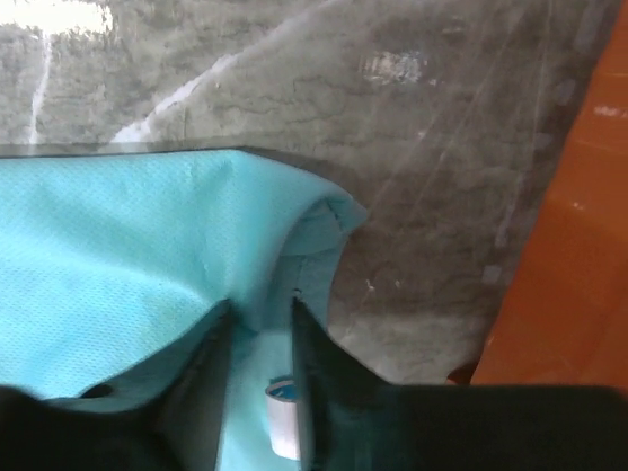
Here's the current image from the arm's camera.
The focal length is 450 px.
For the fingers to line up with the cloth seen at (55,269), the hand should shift 2.5 inches to the left.
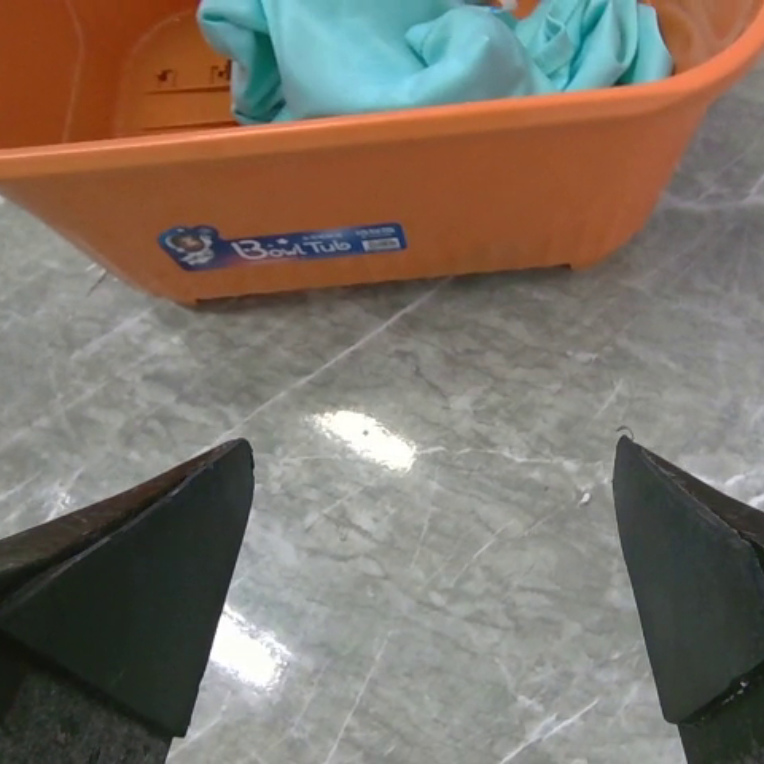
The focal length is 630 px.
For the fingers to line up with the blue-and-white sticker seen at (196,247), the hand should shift 4.8 inches to the left.
